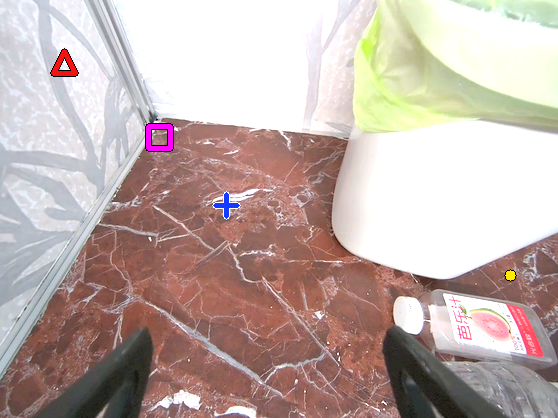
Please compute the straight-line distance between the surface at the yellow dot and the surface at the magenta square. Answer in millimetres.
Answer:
Around 669 millimetres.
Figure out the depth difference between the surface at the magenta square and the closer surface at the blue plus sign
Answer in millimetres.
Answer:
Around 87 millimetres.
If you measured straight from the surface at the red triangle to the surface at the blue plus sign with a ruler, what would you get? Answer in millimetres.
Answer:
Around 339 millimetres.
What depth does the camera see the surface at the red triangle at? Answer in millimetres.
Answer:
Around 364 millimetres.
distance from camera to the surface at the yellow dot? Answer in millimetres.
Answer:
Around 374 millimetres.
